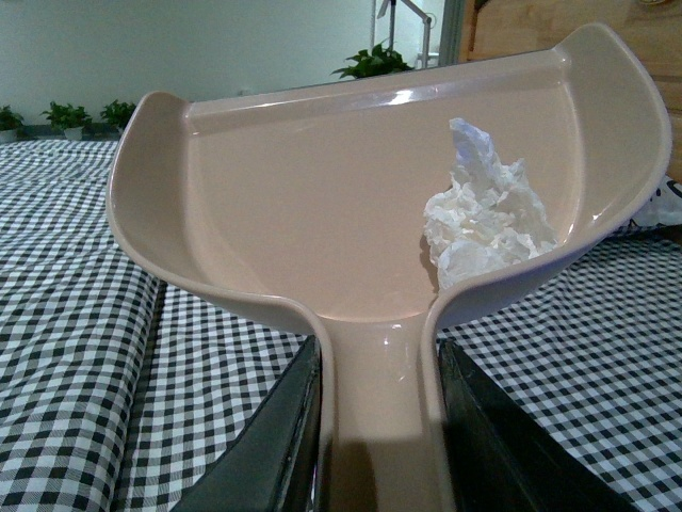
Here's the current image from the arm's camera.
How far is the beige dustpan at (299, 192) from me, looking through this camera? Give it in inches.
approx. 7.7 inches
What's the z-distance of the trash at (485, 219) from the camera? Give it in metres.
approx. 0.154 metres
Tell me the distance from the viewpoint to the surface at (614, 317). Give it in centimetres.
approx. 65.0 centimetres
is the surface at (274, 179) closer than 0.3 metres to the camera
yep
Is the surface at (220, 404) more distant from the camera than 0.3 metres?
yep
